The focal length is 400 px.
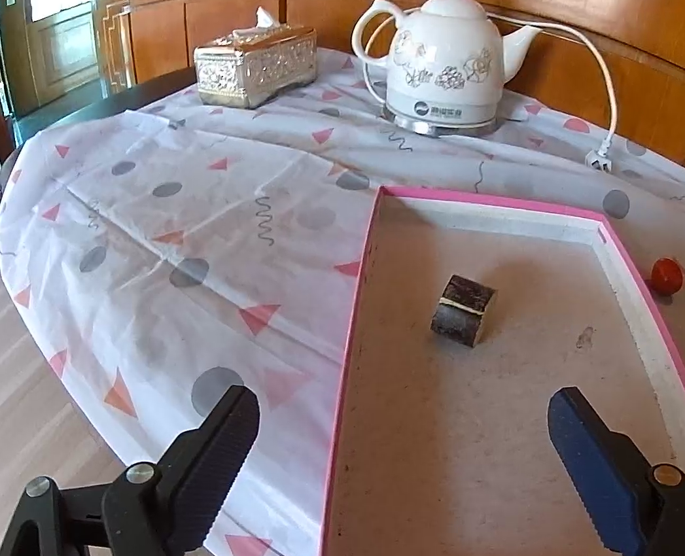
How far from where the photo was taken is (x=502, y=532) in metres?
0.139

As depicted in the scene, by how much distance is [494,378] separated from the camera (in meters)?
0.200

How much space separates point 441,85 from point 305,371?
1.164 ft

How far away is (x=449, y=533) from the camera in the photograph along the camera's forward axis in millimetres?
142

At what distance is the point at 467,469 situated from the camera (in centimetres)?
16.4

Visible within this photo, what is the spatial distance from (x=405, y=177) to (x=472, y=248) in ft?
0.384

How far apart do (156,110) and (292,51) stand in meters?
0.234

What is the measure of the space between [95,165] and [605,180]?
1.893 feet

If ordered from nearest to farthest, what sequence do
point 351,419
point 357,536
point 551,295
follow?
point 357,536, point 351,419, point 551,295

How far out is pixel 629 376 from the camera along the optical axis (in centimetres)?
19.2

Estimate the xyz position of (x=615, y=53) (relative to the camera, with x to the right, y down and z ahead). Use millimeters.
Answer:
(351, -305, 380)

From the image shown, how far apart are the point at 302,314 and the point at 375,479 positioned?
0.109 metres

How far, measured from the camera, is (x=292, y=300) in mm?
249

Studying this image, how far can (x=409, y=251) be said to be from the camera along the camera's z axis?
10.98 inches

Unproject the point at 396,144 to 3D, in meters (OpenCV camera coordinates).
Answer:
(0.055, -0.143, 0.410)

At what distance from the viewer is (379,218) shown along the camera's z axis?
293 mm

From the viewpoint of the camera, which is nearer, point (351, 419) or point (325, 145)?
point (351, 419)

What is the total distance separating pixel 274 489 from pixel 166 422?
74 mm

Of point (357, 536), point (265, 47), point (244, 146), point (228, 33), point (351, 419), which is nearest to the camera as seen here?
point (357, 536)

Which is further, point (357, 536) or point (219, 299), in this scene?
point (219, 299)

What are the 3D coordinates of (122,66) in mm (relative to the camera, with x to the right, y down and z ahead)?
(-829, -749, 1155)

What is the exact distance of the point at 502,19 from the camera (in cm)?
45.1

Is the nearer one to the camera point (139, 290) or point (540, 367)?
point (540, 367)
